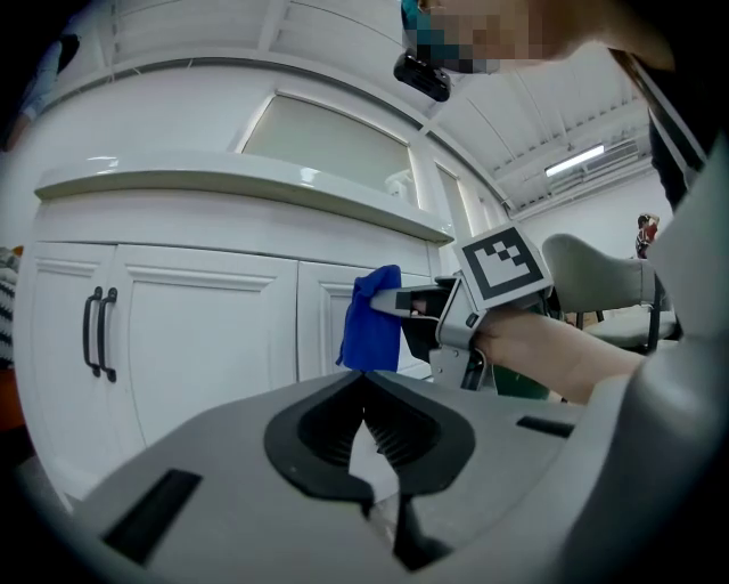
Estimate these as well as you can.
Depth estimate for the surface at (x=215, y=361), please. About 17.0 cm.
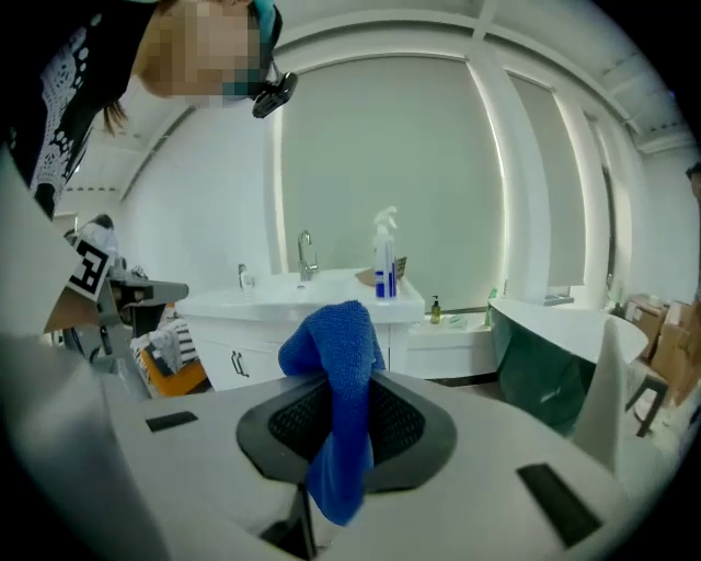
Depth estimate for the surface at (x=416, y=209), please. About 91.4 cm.
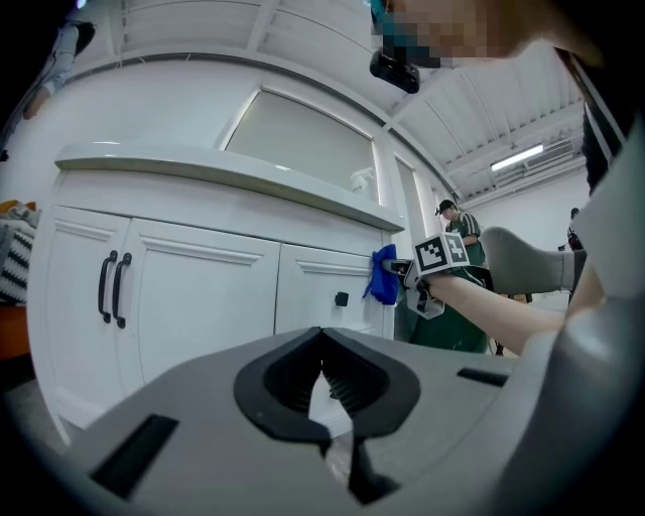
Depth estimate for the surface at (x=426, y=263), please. About 24.2 cm.
